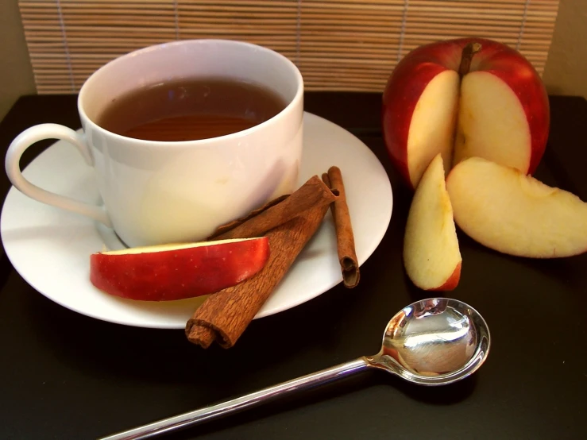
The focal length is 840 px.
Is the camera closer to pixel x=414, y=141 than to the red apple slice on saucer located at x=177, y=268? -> No.
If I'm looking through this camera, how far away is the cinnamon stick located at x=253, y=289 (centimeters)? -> 30.7cm.
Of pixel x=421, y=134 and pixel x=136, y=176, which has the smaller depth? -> It's pixel x=136, y=176.
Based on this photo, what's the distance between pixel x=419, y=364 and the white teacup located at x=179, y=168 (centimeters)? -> Approximately 11.4cm.
